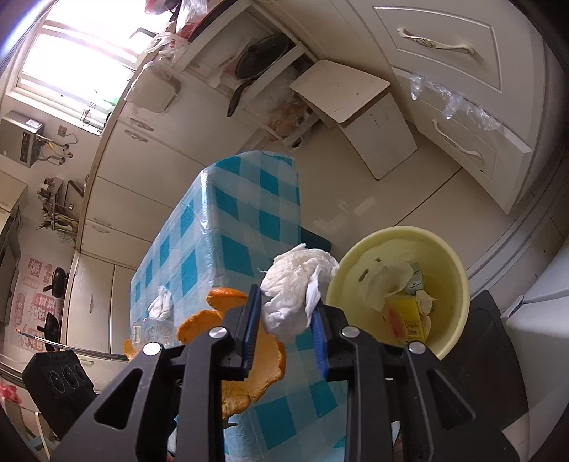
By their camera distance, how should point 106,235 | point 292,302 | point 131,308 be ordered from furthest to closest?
1. point 106,235
2. point 131,308
3. point 292,302

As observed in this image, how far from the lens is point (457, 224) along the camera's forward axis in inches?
16.40

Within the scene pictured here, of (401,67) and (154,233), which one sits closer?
(401,67)

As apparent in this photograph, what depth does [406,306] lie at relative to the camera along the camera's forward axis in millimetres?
376

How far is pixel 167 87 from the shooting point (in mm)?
619

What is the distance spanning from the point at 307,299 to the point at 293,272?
0.021 meters

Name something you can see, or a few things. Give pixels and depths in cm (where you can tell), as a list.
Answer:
- bin (451, 327)
- peel (259, 366): 12.7 cm
- crumpled white tissue (297, 284): 11.8 cm

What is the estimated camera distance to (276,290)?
0.114 metres

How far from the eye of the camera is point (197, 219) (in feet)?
1.062

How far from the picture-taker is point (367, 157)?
535 millimetres

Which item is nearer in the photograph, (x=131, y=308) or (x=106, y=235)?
(x=131, y=308)

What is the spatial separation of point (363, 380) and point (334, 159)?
78.1cm

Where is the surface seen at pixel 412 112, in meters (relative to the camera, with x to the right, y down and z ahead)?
(0.312, -0.308, 0.401)

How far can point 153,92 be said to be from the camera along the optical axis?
0.598m

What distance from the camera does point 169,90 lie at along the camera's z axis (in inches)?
25.04

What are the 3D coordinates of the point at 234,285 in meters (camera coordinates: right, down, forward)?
(-0.062, 0.059, 0.264)

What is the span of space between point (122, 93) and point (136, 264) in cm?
130.5

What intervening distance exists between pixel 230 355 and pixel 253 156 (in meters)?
0.478
